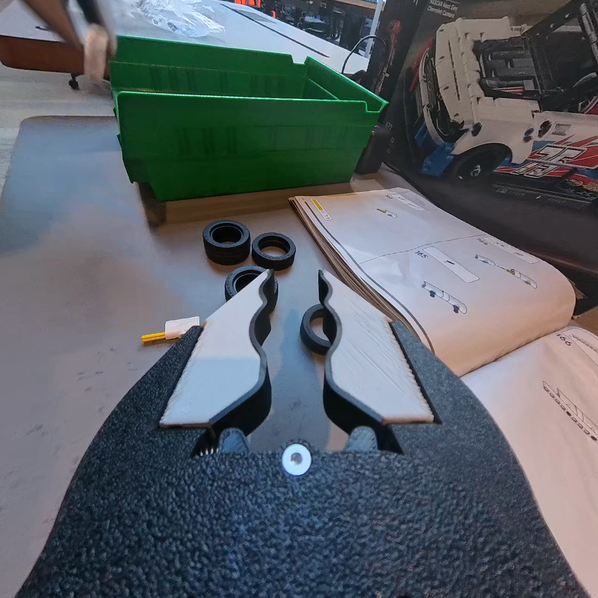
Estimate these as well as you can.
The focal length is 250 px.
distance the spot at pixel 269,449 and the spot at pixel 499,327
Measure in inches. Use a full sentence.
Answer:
The Euclidean distance from the spot at pixel 269,449 to the spot at pixel 499,327 measures 7.7 in.
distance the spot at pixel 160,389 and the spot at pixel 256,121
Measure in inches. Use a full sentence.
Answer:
The Euclidean distance from the spot at pixel 160,389 to the spot at pixel 256,121 measures 10.8 in.
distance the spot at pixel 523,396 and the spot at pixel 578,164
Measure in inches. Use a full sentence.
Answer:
The Euclidean distance from the spot at pixel 523,396 to the spot at pixel 578,164 measures 9.1 in.
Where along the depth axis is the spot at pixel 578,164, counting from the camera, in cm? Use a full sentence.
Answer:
The spot at pixel 578,164 is at a depth of 23.7 cm.
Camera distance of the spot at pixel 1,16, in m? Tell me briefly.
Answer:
The spot at pixel 1,16 sits 0.366 m from the camera.
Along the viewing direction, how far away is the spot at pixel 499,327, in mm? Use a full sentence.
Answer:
The camera is separated from the spot at pixel 499,327 by 201 mm.
